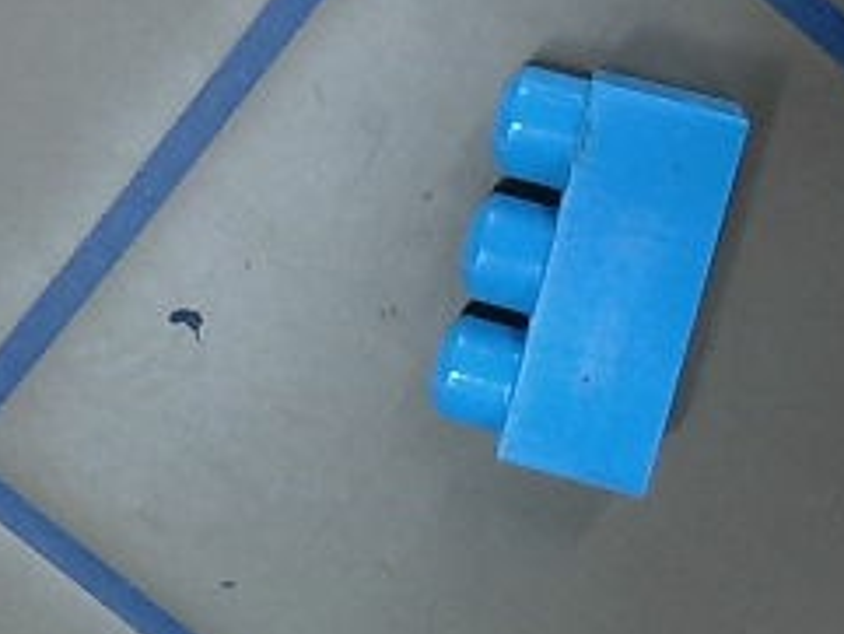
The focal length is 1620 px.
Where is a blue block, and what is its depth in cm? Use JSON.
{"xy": [600, 260], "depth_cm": 38.2}
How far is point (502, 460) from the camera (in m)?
0.43
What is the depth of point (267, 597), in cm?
44.0
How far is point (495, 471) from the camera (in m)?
0.43
